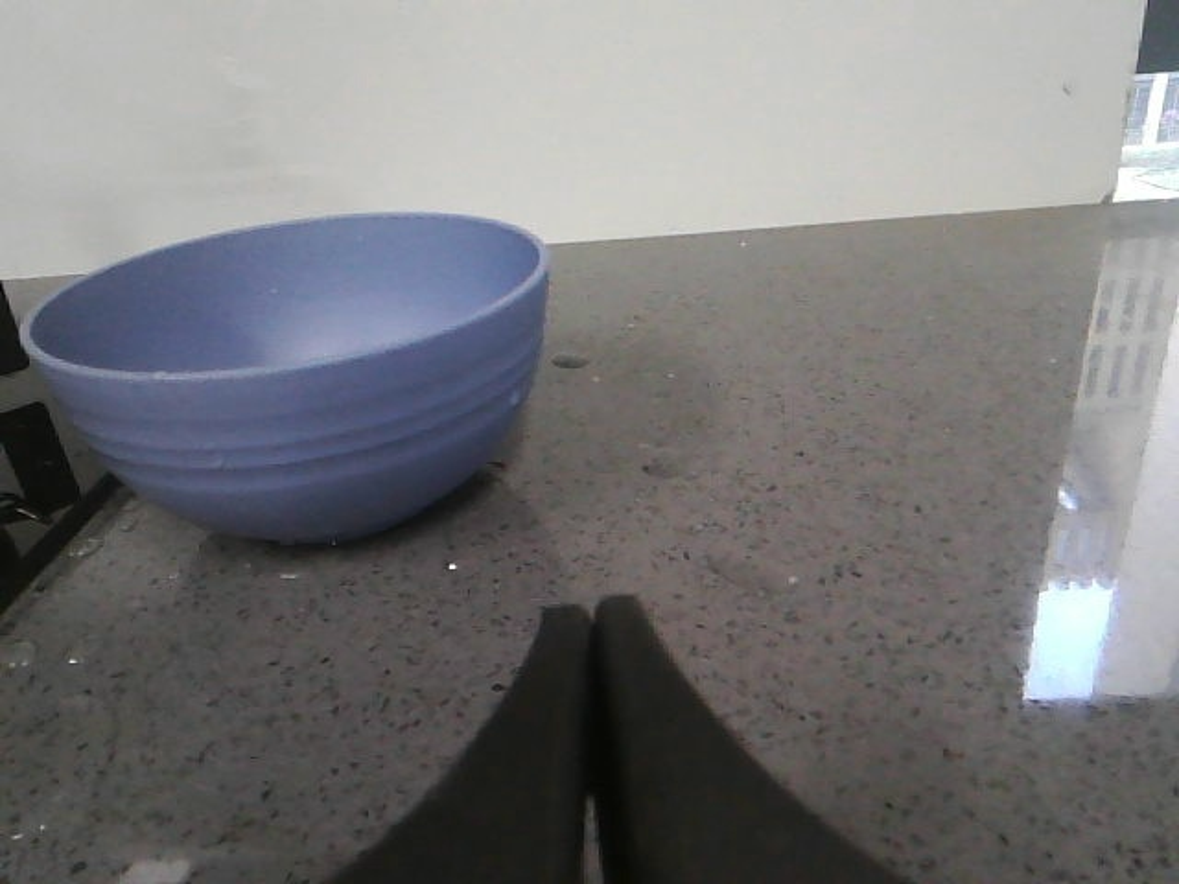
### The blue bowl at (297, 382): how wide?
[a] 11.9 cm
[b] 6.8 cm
a

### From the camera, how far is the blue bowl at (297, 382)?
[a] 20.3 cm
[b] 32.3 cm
a

